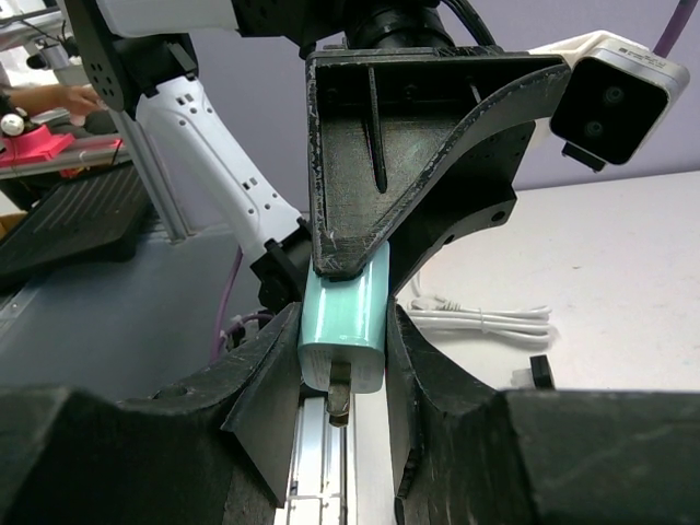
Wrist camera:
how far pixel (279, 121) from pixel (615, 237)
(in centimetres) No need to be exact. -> 54 centimetres
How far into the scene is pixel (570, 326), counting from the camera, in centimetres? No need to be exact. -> 51 centimetres
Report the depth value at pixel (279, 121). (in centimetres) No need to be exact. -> 68 centimetres
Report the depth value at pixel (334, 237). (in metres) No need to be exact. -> 0.13 metres
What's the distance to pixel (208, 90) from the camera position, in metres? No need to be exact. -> 0.65 metres
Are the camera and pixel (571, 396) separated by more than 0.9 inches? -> yes
